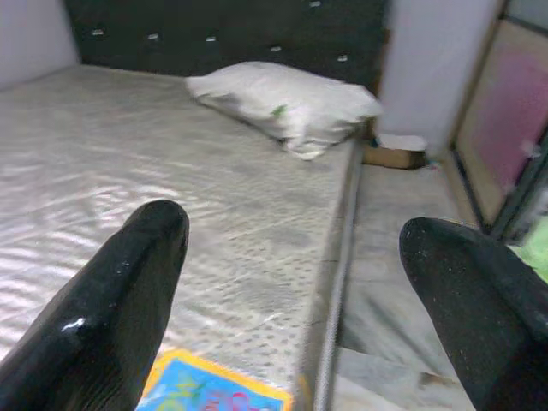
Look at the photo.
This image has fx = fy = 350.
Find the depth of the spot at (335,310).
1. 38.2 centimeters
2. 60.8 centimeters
2. 60.8 centimeters
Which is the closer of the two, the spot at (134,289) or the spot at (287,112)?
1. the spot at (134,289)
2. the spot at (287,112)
1. the spot at (134,289)
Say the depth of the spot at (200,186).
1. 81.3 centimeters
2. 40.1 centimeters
1. 81.3 centimeters
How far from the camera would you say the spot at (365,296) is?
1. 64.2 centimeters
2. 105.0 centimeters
2. 105.0 centimeters
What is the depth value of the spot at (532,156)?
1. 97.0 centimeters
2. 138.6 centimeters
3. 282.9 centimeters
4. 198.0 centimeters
1. 97.0 centimeters
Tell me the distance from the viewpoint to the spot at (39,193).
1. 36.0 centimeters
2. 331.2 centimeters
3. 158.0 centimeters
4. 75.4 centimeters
4. 75.4 centimeters
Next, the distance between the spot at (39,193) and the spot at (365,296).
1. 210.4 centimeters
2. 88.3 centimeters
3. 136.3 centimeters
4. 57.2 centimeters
2. 88.3 centimeters
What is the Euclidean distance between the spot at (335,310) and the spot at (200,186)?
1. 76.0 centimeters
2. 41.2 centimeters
2. 41.2 centimeters
